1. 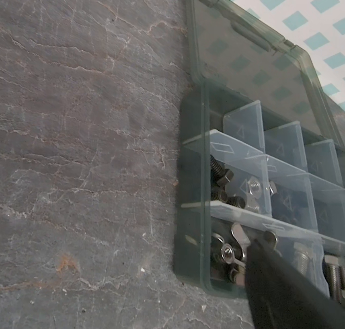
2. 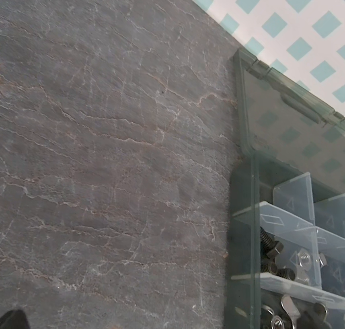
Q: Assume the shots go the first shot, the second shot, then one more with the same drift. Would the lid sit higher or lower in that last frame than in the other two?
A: Lower.
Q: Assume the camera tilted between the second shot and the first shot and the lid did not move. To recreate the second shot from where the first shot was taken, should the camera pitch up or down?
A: Up.
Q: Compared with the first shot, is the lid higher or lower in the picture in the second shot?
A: Lower.
